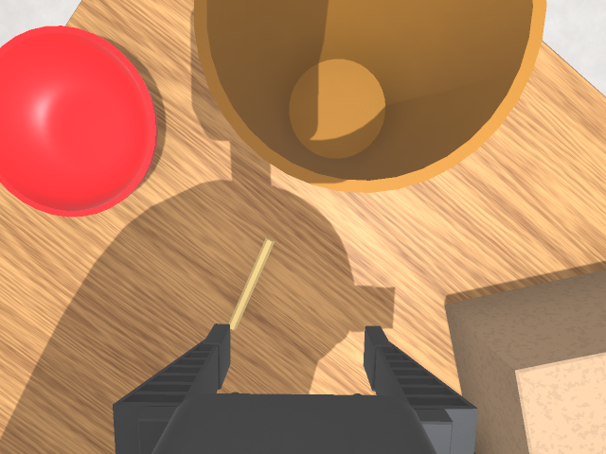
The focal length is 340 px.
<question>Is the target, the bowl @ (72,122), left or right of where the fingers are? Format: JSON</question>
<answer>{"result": "left"}</answer>
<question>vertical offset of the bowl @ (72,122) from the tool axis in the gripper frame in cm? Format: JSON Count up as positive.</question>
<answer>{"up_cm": 10.8}</answer>
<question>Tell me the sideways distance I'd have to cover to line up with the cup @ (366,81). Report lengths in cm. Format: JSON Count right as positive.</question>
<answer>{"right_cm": 3.6}</answer>
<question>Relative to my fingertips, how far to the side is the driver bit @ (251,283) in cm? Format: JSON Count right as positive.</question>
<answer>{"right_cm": -2.6}</answer>
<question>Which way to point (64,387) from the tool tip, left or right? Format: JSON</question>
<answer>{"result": "left"}</answer>
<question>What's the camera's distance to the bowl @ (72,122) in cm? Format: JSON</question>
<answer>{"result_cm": 17.9}</answer>
